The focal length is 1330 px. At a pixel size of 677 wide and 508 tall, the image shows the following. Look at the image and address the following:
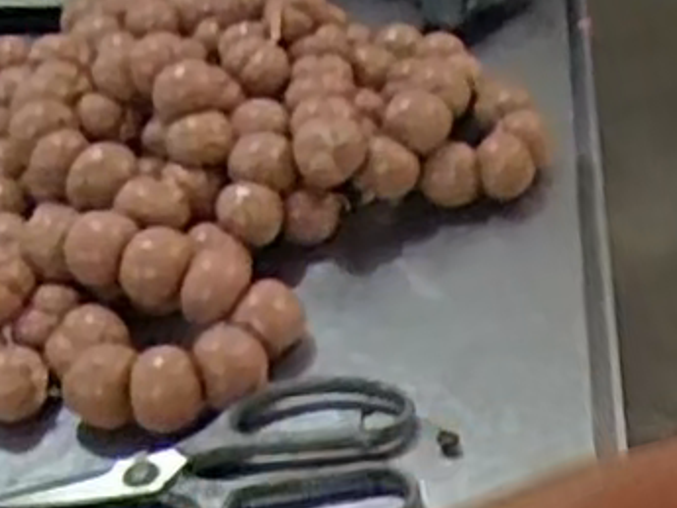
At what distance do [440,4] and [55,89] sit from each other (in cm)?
29.6

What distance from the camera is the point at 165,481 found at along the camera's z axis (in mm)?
612

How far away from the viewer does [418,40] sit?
83.4cm

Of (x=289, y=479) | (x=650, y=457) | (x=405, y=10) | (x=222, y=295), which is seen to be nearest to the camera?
(x=650, y=457)

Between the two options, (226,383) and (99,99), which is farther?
(99,99)

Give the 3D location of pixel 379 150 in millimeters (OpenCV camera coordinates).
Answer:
(23, -57, 736)

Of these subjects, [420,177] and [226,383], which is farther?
[420,177]

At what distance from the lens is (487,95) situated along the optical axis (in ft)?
2.644

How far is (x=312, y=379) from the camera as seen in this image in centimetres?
66.1

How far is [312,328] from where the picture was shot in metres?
0.692

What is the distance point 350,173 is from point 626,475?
0.400 m

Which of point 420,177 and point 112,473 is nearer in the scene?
point 112,473

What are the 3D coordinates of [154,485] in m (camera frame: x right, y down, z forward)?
(-0.081, 0.102, 0.612)

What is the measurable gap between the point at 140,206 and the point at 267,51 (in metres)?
0.141

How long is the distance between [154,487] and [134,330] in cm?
11.0

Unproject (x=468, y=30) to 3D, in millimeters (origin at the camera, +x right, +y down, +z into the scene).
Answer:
(92, -160, 944)

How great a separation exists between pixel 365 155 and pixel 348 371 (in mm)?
128

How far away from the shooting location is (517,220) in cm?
75.2

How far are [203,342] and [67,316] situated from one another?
0.073m

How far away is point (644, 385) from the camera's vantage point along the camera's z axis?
5.375 feet

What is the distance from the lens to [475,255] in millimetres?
724

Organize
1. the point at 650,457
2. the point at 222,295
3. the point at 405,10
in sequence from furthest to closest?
the point at 405,10, the point at 222,295, the point at 650,457

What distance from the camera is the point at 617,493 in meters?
0.345
